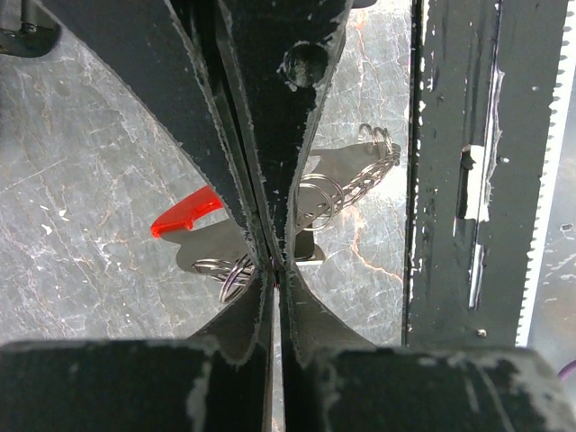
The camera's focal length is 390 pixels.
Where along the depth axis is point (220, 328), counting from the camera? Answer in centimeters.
About 8.3 cm.

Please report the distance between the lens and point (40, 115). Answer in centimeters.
About 34.2 cm.

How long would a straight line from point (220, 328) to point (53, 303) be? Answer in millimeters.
About 406 mm.

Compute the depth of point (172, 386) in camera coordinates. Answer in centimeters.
About 3.1 cm.

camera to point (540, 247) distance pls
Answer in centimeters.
About 37.9 cm.

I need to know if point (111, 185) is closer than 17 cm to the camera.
Nope.

